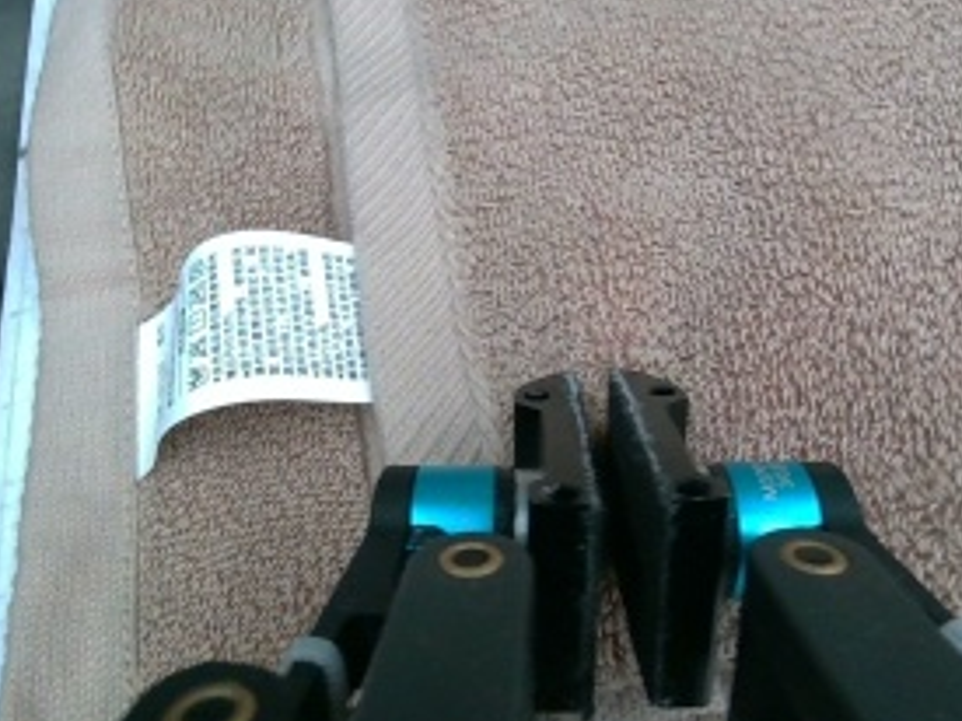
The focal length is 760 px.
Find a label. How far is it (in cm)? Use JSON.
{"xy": [253, 337], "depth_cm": 14.1}
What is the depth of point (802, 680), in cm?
6.1
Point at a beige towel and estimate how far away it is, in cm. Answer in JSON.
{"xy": [872, 208], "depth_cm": 14.4}
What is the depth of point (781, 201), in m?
0.148
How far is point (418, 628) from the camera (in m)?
0.062
